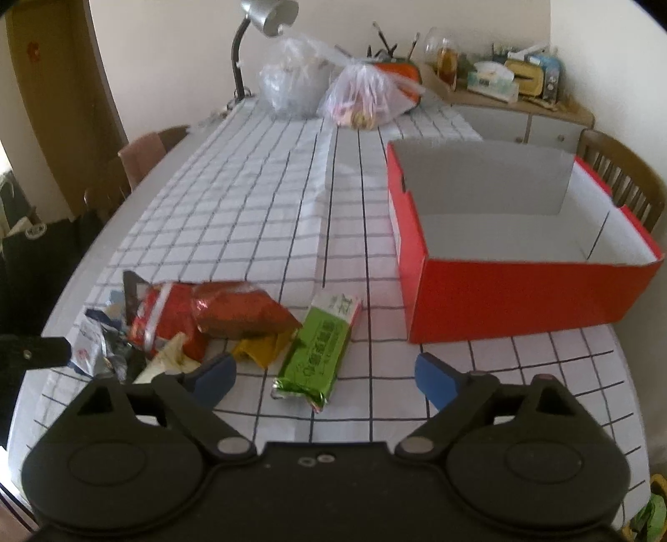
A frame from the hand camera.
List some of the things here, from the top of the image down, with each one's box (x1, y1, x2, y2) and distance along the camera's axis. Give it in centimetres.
- glass jar: [424, 27, 459, 90], 72.1 cm
- clear plastic bag: [258, 37, 336, 118], 64.8 cm
- clear plastic bag: [319, 62, 424, 130], 58.1 cm
- tissue box: [467, 72, 519, 103], 71.3 cm
- wooden cabinet: [455, 105, 528, 143], 75.9 cm
- wooden cabinet: [527, 115, 587, 153], 74.5 cm
- red cardboard box: [388, 139, 664, 343], 35.2 cm
- red snack package: [192, 281, 301, 340], 23.0 cm
- red snack package: [128, 282, 209, 361], 28.2 cm
- green snack package: [272, 291, 361, 412], 24.4 cm
- yellow wrapper: [232, 331, 294, 369], 25.9 cm
- yellow wrapper: [134, 332, 200, 384], 24.4 cm

